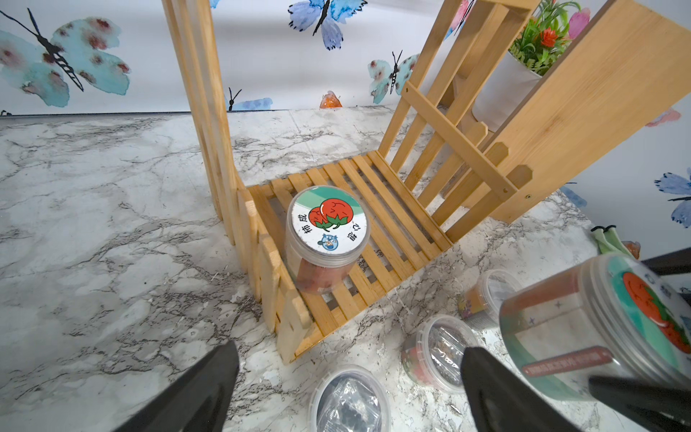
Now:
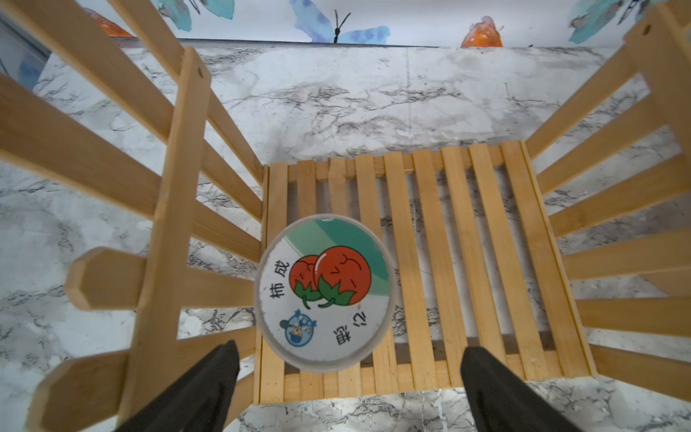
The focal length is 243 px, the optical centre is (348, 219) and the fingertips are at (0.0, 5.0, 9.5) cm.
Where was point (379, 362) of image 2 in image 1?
[361, 286]
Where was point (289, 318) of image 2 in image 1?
[321, 239]
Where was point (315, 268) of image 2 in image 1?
[321, 212]
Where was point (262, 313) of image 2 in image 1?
[304, 242]
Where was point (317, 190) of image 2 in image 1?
[270, 203]
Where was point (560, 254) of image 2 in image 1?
[416, 198]
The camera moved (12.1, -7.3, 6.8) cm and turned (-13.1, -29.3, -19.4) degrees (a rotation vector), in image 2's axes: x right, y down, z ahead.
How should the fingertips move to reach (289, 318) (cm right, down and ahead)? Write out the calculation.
Same point in image 1: (321, 239)
Lens distortion: small
Without the rotation = (321, 239) rotated by (13.1, 29.3, 19.4) degrees = (454, 194)
Disparity in x = 454 - 289 = 165 px
Pixels from centre = 454 - 348 = 106 px
Depth = (focal length * move right - pixels from centre * move ahead) / disparity = (243 * 12.1 - 106 * 6.8) / 165 = (2940.3 - 720.8) / 165 = 2219.5 / 165 = 13.5 cm
Right of the camera ≈ -3.3 cm
Down from the camera ≈ 5.1 cm
From the fingertips = (right, down, depth) - fingertips = (-3.3, 5.1, 13.5) - (0.0, 5.0, 9.5) = (-3.3, 0.1, 4.0) cm
Between the fingers? no
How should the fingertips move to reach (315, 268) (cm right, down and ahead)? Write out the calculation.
Same point in image 1: (321, 212)
Lens distortion: small
Without the rotation = (321, 212) rotated by (13.1, 29.3, 19.4) degrees = (465, 165)
Disparity in x = 465 - 315 = 150 px
Pixels from centre = 465 - 348 = 117 px
Depth = (focal length * move right - pixels from centre * move ahead) / disparity = (243 * 12.1 - 117 * 6.8) / 150 = (2940.3 - 795.6) / 150 = 2144.7 / 150 = 14.3 cm
Right of the camera ≈ -1.9 cm
Down from the camera ≈ 2.7 cm
From the fingertips = (right, down, depth) - fingertips = (-1.9, 2.7, 14.3) - (0.0, 5.0, 9.5) = (-1.9, -2.3, 4.8) cm
Between the fingers? no
